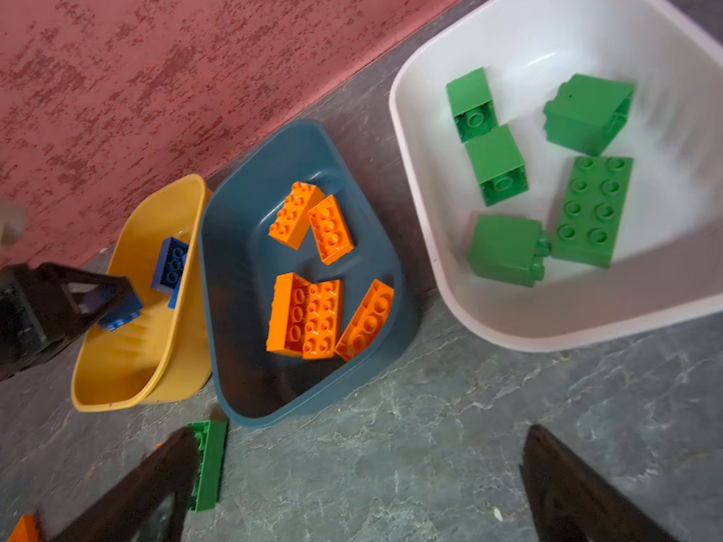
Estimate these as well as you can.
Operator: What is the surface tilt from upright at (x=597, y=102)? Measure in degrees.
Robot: Roughly 89 degrees
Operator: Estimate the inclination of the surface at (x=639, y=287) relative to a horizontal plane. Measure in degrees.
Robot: Roughly 4 degrees
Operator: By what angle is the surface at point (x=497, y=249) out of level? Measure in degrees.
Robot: Roughly 3 degrees
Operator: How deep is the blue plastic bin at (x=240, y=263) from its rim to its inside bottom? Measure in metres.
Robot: Roughly 0.06 metres
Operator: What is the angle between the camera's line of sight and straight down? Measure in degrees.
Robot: Roughly 37 degrees
